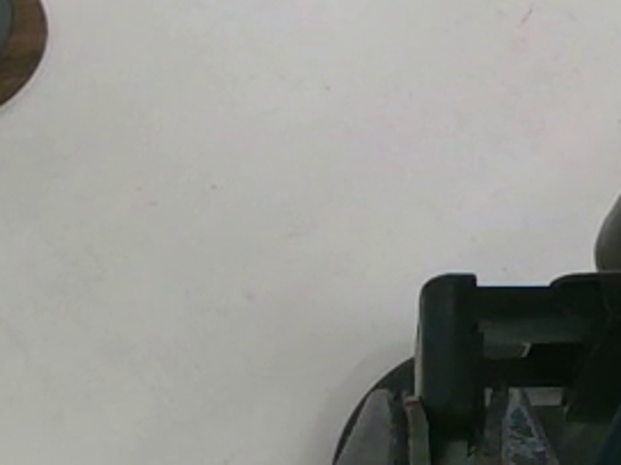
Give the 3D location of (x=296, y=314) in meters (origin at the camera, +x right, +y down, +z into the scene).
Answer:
(-0.004, 0.031, 0.371)

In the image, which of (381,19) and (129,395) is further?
(381,19)

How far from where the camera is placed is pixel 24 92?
42.3cm

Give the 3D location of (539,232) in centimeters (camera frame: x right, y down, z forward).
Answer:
(9.1, 0.0, 38.5)

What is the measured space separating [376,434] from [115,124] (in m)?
0.314

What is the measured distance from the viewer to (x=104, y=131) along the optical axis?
1.356 ft

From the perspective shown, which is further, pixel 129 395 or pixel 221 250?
pixel 221 250

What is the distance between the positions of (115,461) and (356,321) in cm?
9.6

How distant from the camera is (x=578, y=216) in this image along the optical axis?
38.8 centimetres

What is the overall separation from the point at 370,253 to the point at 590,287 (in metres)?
0.241

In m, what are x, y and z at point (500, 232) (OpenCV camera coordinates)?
(0.075, 0.000, 0.385)

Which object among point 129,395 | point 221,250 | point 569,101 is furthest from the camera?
point 569,101

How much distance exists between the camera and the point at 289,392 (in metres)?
0.357

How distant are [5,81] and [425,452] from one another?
34.3 cm

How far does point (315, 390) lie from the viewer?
356 millimetres

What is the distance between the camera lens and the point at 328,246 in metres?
0.385

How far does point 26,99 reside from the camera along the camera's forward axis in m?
0.422

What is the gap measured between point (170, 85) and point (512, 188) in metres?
0.145

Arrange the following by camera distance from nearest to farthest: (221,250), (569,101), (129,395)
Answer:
(129,395), (221,250), (569,101)

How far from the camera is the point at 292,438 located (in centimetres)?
34.8

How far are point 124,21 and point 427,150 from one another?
0.459 ft

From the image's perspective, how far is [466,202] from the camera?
15.47 inches

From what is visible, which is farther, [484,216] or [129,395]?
[484,216]
